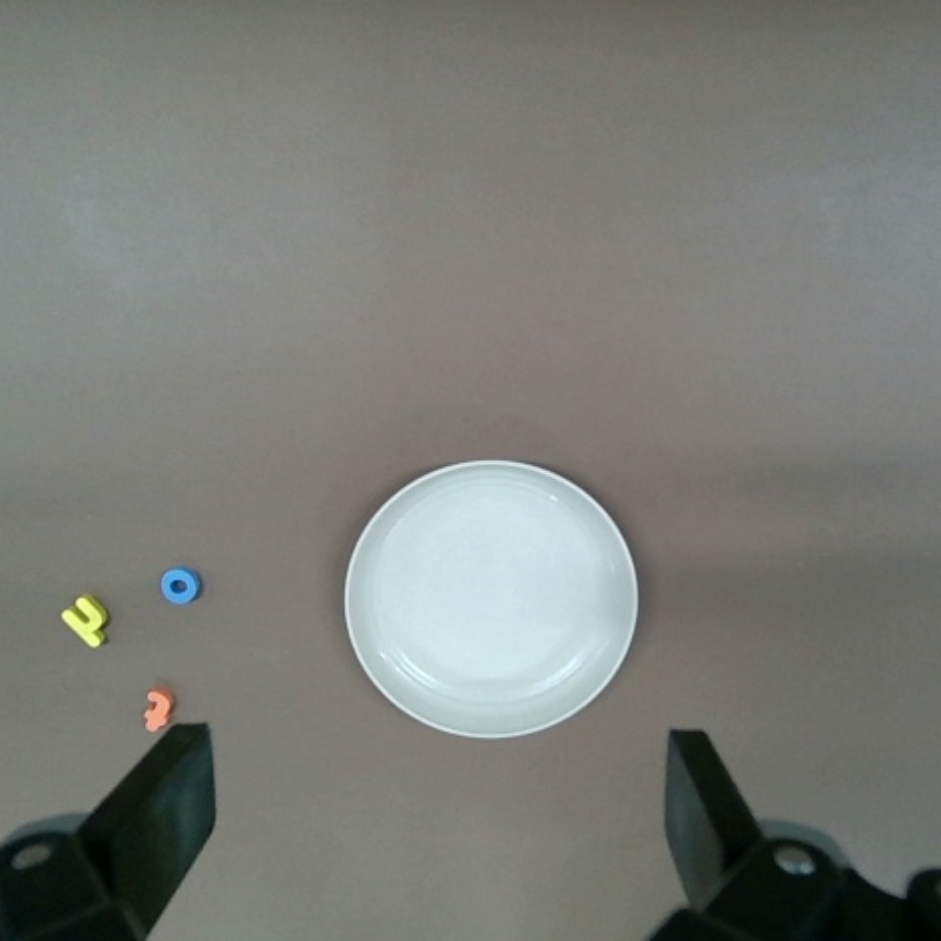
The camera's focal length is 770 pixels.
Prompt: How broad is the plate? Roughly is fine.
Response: 8 in

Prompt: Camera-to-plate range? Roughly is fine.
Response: 21 in

